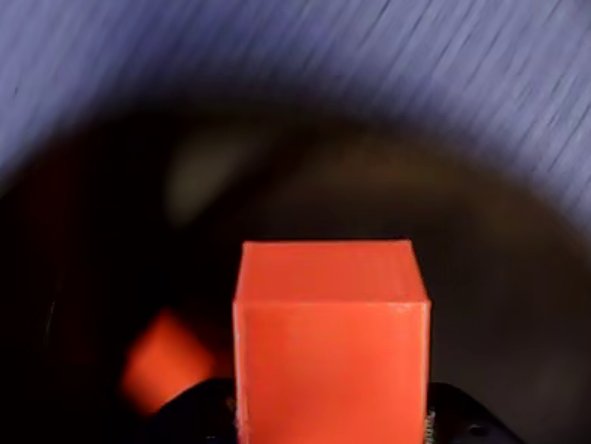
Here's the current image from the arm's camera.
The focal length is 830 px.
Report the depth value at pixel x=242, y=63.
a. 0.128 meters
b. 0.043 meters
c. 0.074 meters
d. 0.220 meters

d.

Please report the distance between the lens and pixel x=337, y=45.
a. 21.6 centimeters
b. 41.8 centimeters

a.

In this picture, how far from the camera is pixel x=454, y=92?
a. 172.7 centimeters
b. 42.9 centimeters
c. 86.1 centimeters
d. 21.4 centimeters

d.

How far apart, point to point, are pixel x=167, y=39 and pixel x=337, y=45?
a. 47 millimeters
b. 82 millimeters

a.

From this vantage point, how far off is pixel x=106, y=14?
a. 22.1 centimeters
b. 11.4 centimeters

a.

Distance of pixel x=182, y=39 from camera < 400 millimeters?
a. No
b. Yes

b.

